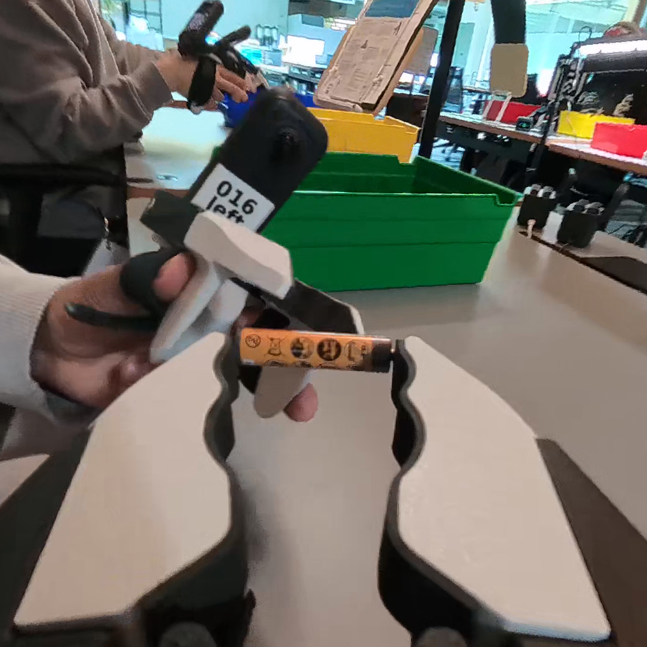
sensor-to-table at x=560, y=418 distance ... 36cm
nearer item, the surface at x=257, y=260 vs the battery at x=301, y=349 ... the battery at x=301, y=349
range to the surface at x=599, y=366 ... 44cm
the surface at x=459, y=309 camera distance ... 51cm
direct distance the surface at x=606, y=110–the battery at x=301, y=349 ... 300cm
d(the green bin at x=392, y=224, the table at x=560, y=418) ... 24cm
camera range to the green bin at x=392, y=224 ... 50cm
